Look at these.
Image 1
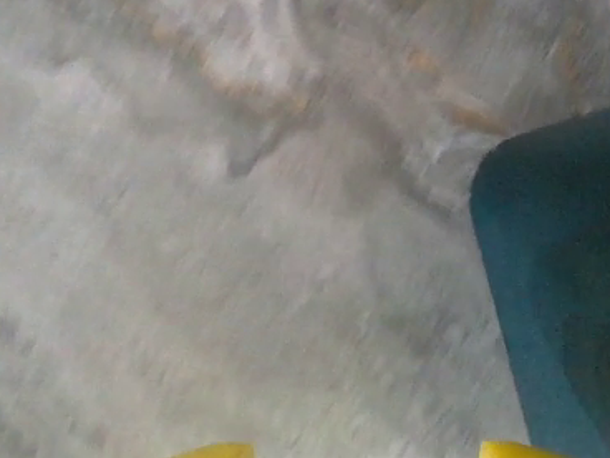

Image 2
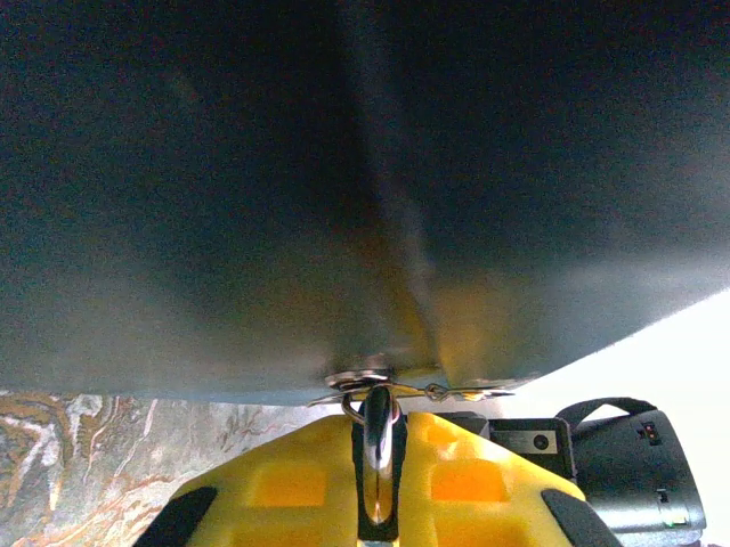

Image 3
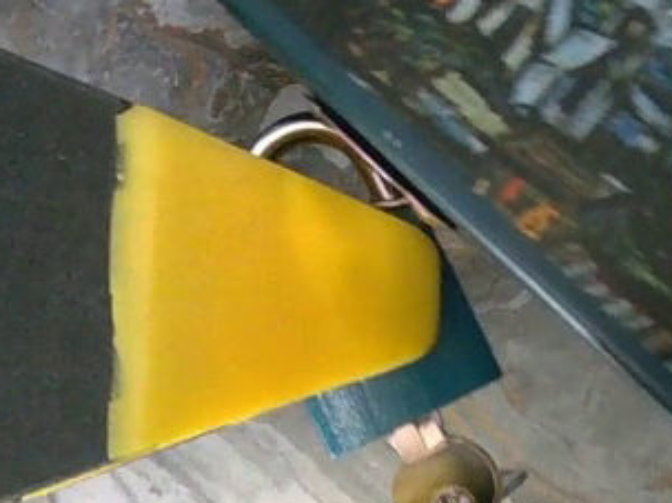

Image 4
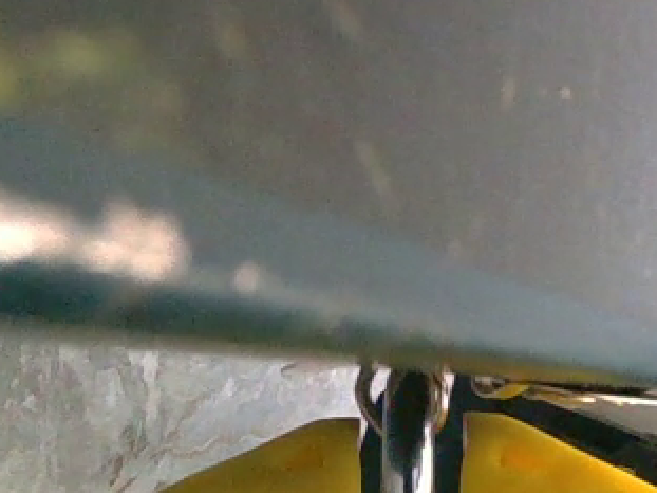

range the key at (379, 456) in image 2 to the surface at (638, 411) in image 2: 8.7 inches
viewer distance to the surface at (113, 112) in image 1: 4.0 inches
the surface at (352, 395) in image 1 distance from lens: 4.5 inches
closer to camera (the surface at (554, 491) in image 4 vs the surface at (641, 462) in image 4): The surface at (554, 491) in image 4
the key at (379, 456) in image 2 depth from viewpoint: 3.1 inches
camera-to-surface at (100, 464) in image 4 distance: 5.9 inches
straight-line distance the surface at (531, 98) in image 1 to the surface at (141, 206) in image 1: 2.8 inches
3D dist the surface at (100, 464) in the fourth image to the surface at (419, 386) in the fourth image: 3.5 inches
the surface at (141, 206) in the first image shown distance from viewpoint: 4.1 inches
